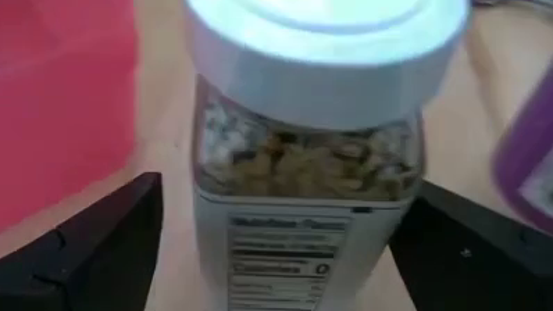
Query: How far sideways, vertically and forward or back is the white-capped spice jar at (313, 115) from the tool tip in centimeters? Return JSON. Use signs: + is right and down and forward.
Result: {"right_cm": 0.3, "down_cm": -3.2, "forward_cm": -3.6}
